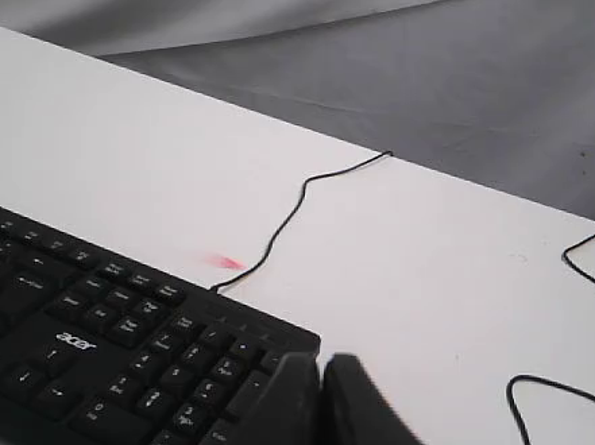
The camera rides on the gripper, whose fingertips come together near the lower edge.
**Which way should I jog the tool to line it up with the keyboard at (95, 362), left or right?**
Left

**What distance along the pointing axis separates the jaws from the keyboard at (95, 362)? A rough figure will do.**
Approximately 20 centimeters

